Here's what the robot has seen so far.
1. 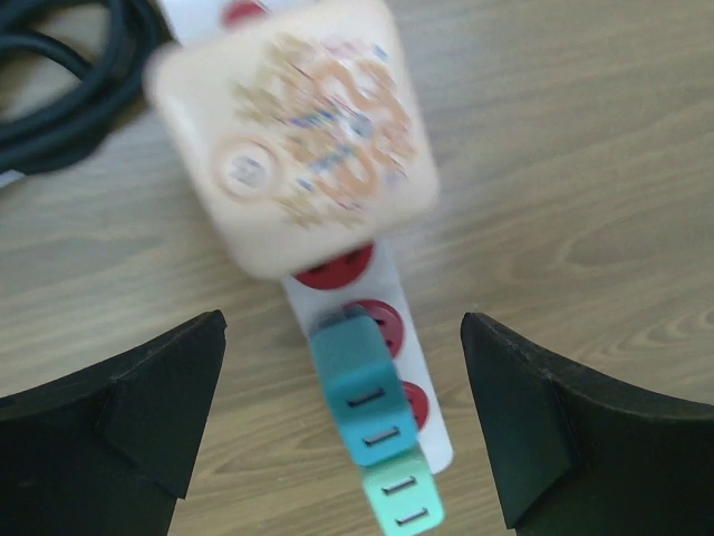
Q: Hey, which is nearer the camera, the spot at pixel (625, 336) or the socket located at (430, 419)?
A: The socket located at (430, 419).
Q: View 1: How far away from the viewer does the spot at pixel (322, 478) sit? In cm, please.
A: About 25.2 cm.
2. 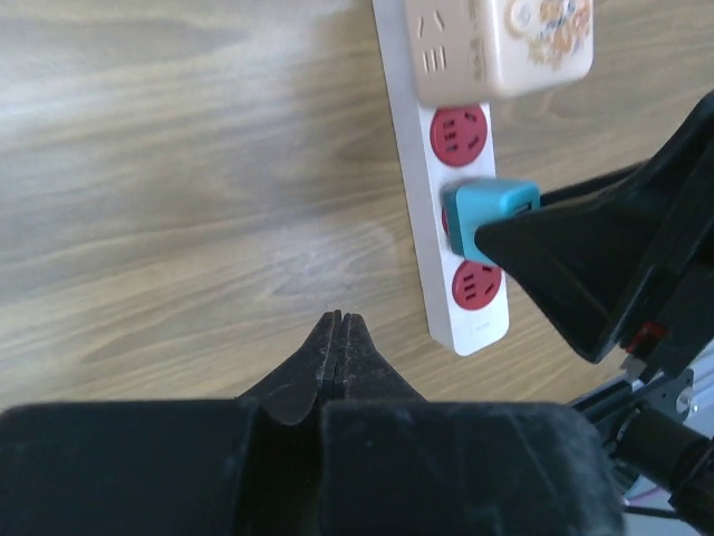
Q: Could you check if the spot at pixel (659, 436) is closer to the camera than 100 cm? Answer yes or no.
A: Yes.
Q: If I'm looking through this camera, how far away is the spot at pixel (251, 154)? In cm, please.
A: About 22.1 cm.
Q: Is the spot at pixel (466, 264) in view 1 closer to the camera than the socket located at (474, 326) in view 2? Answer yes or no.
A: Yes.
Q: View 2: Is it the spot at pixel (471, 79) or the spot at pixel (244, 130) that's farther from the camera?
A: The spot at pixel (244, 130).
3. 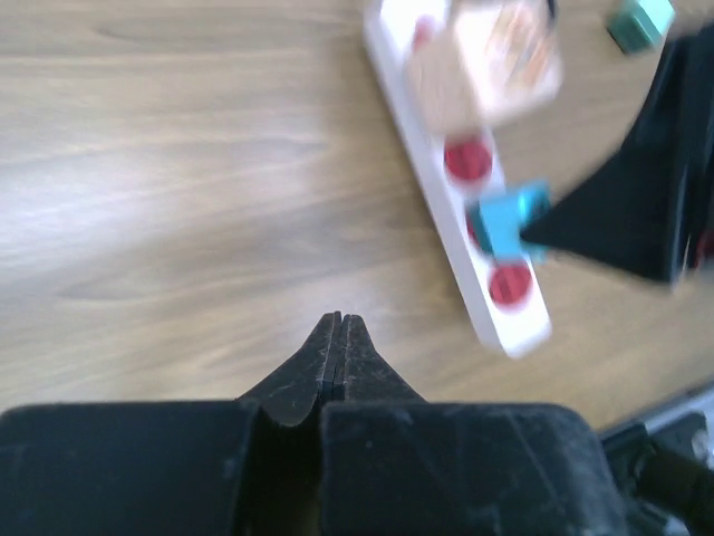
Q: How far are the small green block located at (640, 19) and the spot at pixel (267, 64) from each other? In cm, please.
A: About 33.6 cm.
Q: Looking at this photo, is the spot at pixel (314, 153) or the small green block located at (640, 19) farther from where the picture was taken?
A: The small green block located at (640, 19).
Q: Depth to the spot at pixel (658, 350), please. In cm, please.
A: About 47.1 cm.
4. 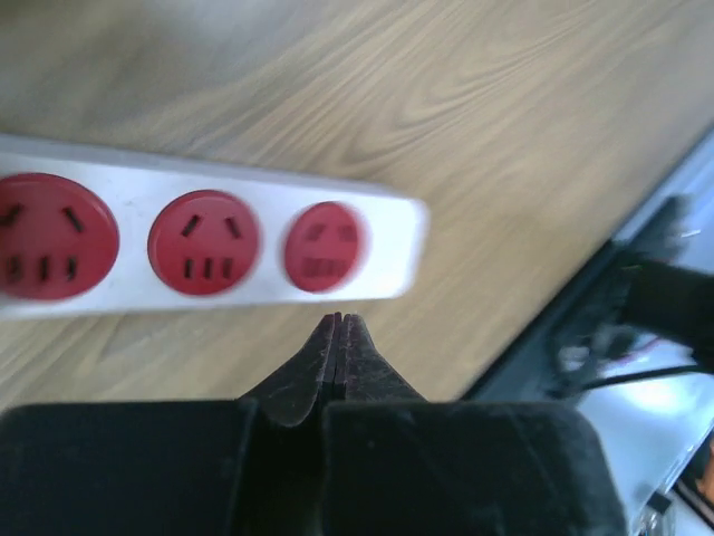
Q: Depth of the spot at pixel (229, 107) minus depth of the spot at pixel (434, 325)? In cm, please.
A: About -10.4 cm.
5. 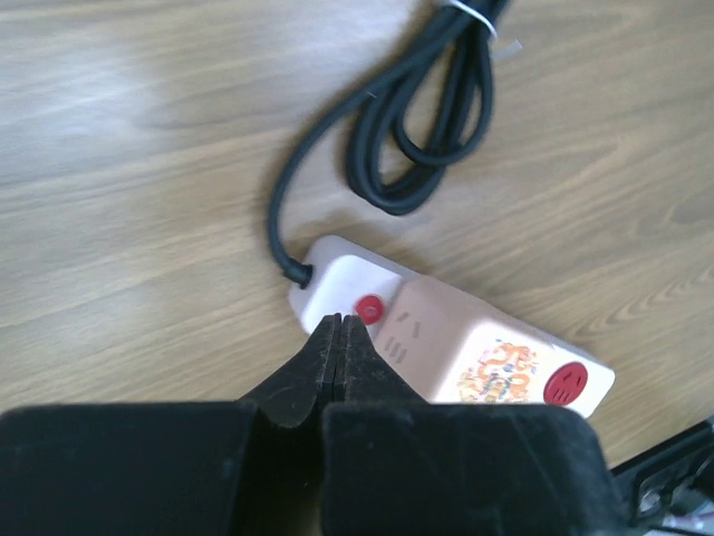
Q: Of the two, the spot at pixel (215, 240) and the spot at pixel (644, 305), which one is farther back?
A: The spot at pixel (644, 305).
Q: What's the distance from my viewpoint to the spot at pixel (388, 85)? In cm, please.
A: About 19.7 cm.
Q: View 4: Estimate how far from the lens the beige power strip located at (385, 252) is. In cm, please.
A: About 18.7 cm.
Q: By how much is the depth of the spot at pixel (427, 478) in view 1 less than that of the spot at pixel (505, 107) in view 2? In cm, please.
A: 11.6 cm.
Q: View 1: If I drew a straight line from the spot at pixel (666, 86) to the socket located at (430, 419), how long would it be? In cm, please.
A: About 20.2 cm.
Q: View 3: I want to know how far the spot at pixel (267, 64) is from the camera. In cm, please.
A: About 29.2 cm.
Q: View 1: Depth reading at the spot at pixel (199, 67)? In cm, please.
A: About 9.2 cm.
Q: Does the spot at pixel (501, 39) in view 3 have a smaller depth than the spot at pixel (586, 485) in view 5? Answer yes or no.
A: No.
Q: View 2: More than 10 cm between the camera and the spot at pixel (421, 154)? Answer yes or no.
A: Yes.
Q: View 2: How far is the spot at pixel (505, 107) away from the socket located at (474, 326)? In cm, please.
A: About 14.2 cm.
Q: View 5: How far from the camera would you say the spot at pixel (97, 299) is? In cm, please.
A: About 20.0 cm.
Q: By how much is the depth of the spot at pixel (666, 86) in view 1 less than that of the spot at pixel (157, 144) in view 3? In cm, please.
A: 5.8 cm.
